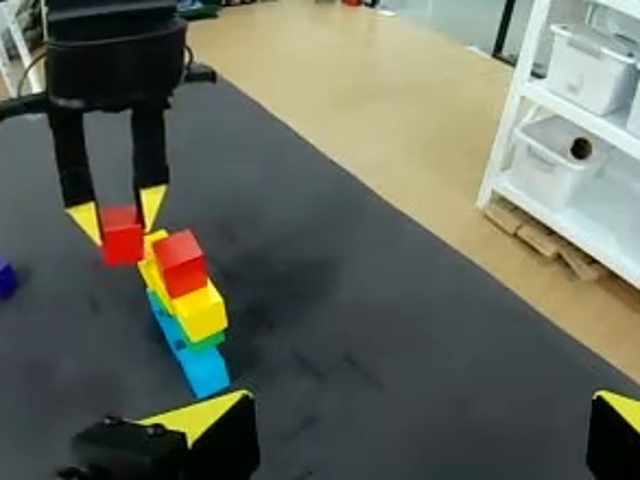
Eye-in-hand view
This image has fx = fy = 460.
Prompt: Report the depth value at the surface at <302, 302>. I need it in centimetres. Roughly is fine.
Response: Approximately 43cm

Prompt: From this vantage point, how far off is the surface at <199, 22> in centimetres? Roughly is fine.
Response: Approximately 351cm

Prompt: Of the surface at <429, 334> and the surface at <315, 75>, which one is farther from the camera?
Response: The surface at <315, 75>

